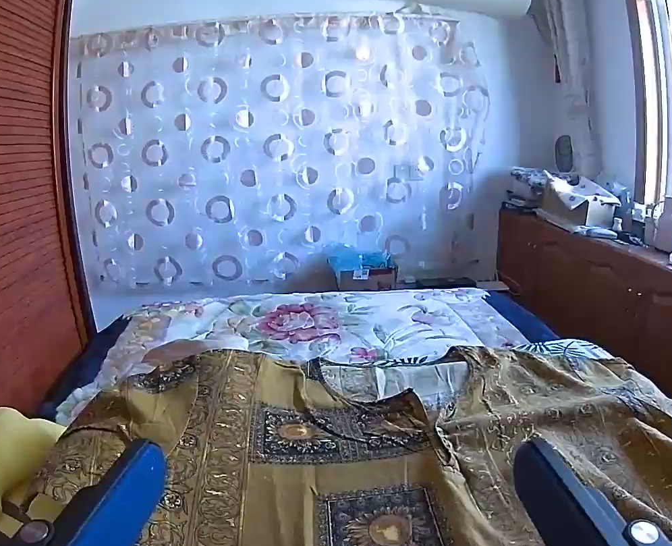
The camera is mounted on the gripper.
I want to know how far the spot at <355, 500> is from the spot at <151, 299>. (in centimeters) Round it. Approx. 203 centimeters.
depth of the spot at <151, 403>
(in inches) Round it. Approx. 14 inches.
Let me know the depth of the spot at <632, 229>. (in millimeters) Approx. 1524 millimeters.
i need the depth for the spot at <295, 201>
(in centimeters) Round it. Approx. 207 centimeters.
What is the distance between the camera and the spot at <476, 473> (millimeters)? Approx. 308 millimeters.
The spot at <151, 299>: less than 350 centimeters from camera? Yes.
